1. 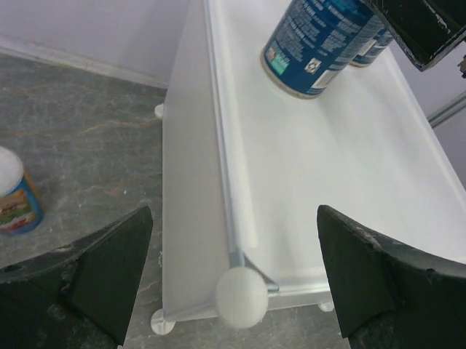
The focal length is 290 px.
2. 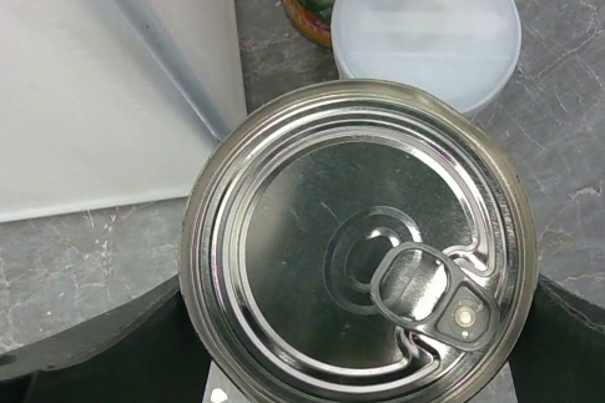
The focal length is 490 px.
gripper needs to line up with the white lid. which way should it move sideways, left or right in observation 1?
Left
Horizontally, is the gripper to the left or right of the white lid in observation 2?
Left
